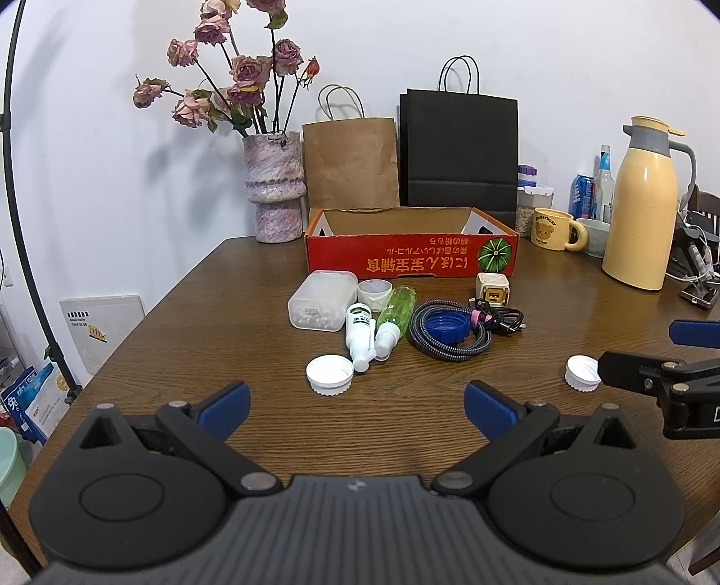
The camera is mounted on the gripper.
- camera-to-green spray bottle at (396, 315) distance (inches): 14
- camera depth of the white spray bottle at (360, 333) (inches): 13
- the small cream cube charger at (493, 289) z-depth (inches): 16
